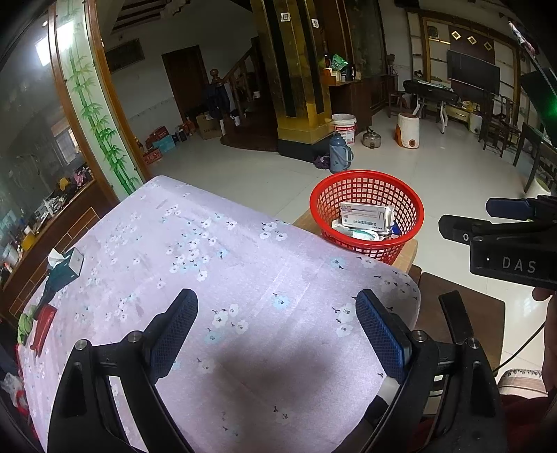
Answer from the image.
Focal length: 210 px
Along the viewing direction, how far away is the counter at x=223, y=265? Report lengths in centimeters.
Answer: 34.4 centimeters
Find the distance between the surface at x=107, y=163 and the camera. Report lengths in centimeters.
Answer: 91.5 centimeters
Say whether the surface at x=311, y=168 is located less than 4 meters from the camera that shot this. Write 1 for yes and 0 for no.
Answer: 1
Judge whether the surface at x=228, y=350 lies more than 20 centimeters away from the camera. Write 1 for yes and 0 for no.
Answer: 1
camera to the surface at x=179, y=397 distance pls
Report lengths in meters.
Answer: 0.193 meters
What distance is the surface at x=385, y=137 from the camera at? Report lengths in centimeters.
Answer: 236.3 centimeters
